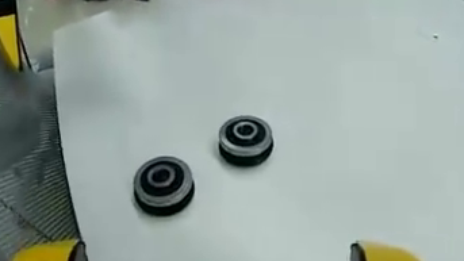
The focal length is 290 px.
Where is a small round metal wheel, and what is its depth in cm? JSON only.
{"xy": [164, 185], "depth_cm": 18.6}
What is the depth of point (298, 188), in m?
0.196
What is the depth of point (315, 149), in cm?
22.3
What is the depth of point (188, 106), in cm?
28.3
